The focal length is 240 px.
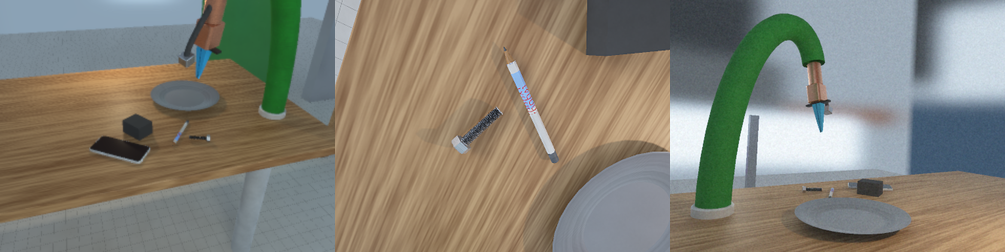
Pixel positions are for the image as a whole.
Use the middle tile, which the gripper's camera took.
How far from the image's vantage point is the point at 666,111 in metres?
0.30

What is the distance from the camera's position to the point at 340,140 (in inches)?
10.09

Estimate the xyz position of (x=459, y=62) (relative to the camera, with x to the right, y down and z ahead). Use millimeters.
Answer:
(-43, -64, 249)

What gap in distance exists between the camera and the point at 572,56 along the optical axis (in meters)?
0.26

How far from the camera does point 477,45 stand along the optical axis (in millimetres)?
247

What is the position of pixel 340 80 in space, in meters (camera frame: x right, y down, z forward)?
(-0.154, -0.043, 0.240)

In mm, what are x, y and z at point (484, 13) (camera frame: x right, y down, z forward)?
(-16, -110, 239)

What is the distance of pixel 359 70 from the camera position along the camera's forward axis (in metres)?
0.24

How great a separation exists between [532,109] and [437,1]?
0.455 ft

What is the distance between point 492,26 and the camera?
0.799 ft

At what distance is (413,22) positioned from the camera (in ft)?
0.77

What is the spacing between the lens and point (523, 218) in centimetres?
31.9

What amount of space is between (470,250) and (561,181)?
15.6cm

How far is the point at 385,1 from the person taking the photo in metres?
0.23
